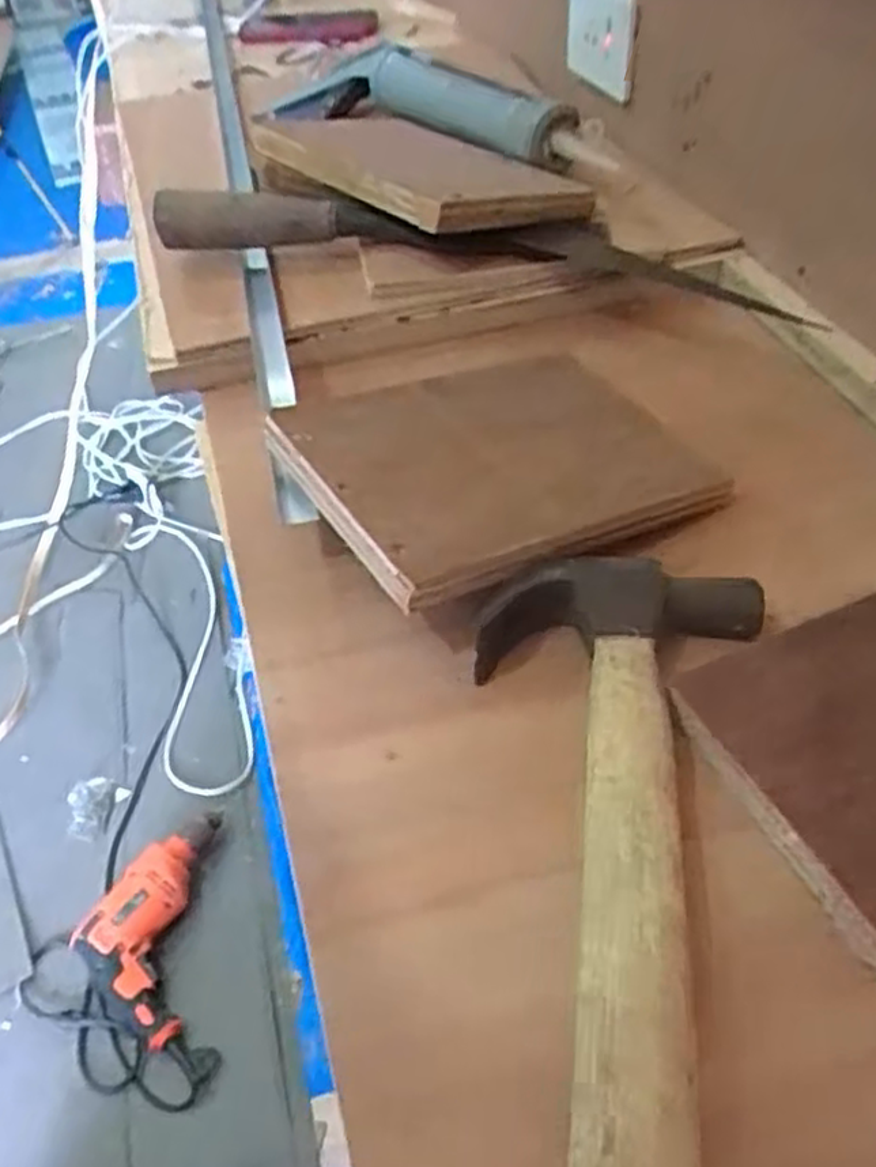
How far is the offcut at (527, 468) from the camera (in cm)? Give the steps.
Edges: (266, 419), (731, 492)
True size ~ 24.5 cm
Size in pixels = sqrt((731 - 266)**2 + (492 - 419)**2) = 471 px
Focal length ~ 920 px
Depth = focal length * true size / size in pixels = 920 * 24.5 / 471 = 47.9 cm
